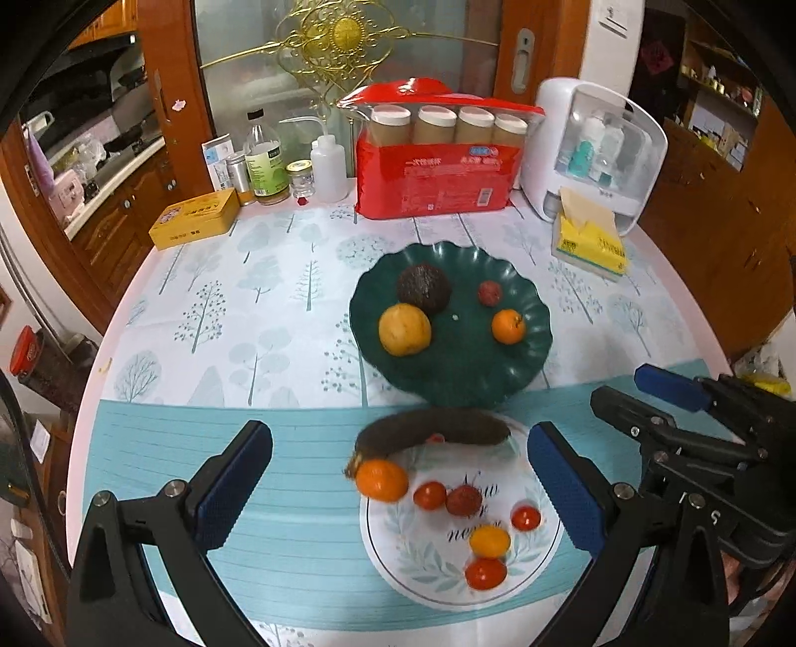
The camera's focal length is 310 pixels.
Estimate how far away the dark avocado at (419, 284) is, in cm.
34.9
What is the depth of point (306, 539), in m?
0.227
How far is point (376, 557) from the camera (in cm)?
22.1
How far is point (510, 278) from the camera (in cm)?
39.1
